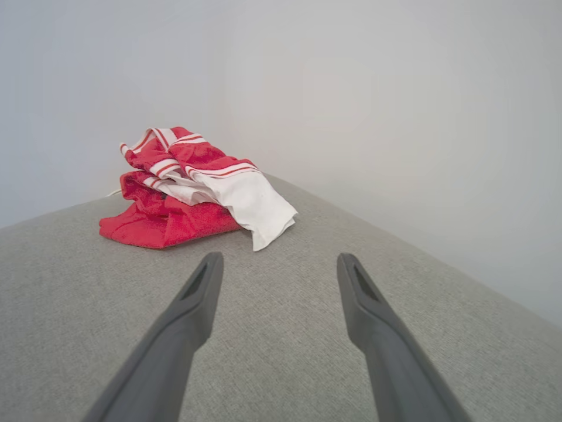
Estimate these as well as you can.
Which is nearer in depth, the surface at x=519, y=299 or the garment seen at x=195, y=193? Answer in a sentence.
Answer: Of the two, the surface at x=519, y=299 and the garment seen at x=195, y=193, the one nearest the camera is the garment seen at x=195, y=193.
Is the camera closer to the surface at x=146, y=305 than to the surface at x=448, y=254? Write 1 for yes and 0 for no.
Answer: 1
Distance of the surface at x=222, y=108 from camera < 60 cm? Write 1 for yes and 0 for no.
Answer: 0
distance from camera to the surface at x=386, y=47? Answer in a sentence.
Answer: Measured from the camera, the surface at x=386, y=47 is 48.2 cm away.
